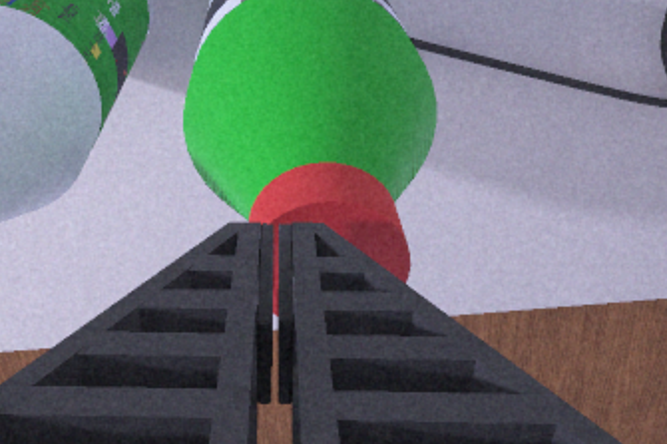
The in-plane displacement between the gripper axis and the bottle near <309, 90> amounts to 0.007 meters to the right and 0.013 meters up.
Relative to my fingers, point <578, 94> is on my right.
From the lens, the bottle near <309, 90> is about 0.134 meters away.
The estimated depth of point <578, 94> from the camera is 0.299 meters.
